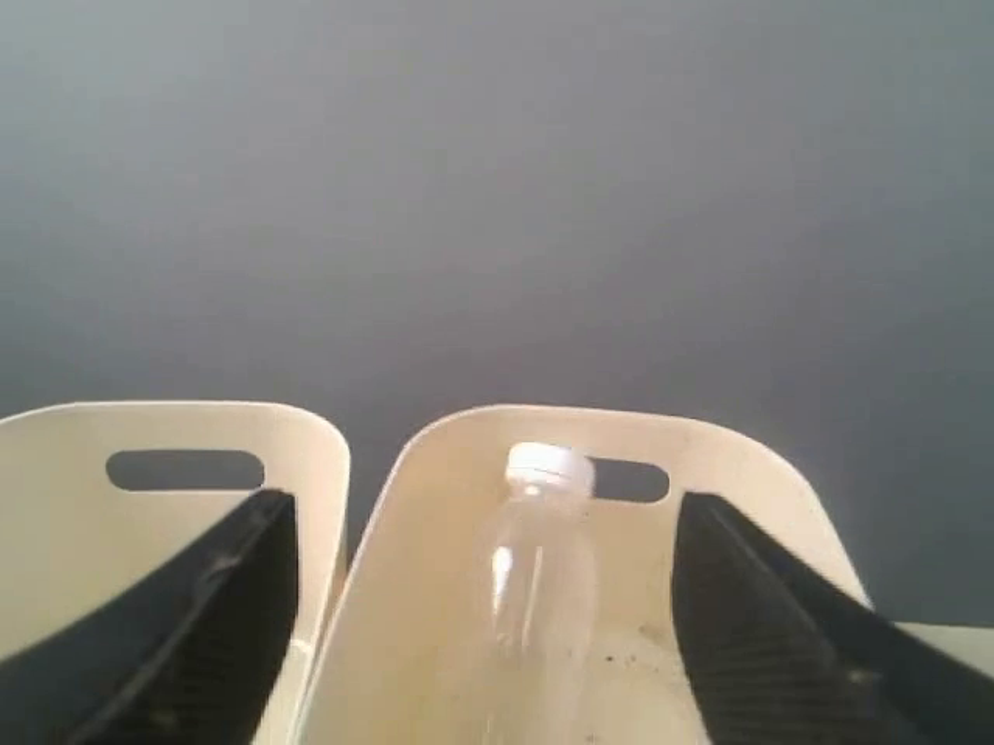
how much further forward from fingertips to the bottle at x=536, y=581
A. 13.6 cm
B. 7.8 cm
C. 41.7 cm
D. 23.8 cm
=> D
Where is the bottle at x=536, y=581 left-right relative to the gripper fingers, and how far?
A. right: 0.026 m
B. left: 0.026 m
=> A
